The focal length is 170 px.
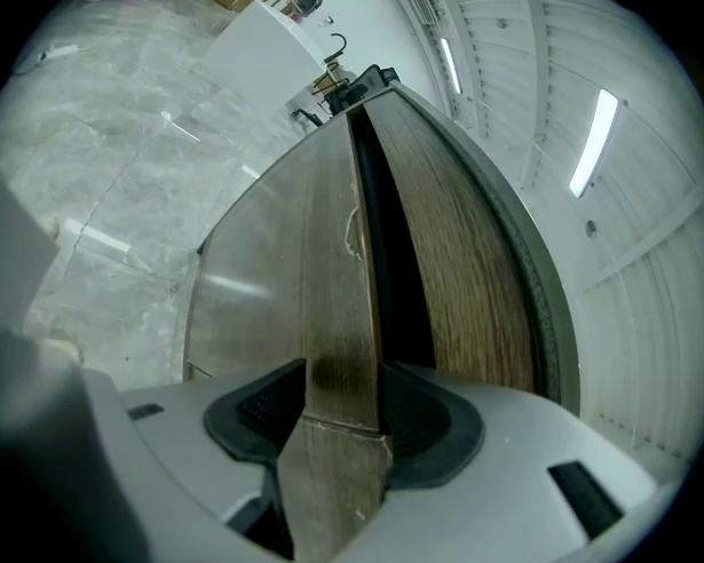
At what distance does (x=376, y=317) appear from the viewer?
104 mm

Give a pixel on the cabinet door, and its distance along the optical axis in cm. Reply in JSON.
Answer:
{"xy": [337, 277], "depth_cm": 12.4}

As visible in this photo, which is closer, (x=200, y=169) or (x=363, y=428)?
(x=363, y=428)

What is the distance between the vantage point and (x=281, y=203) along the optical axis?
0.555ft

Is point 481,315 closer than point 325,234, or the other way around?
point 481,315

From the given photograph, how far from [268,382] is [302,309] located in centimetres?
6.8

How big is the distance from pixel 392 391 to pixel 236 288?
18.4 cm

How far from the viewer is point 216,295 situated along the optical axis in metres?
0.205

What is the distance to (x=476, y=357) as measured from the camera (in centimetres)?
6.5

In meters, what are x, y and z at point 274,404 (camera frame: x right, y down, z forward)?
(-0.034, 0.056, 0.064)

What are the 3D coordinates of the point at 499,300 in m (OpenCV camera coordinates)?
(0.068, 0.009, 0.066)

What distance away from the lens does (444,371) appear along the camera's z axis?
2.97 inches

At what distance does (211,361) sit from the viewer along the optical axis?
0.175m

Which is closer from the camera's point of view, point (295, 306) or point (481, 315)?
point (481, 315)

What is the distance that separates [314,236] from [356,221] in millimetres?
45

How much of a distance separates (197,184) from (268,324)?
2.766 feet

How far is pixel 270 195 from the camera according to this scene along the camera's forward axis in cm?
19.3

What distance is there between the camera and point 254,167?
0.833m
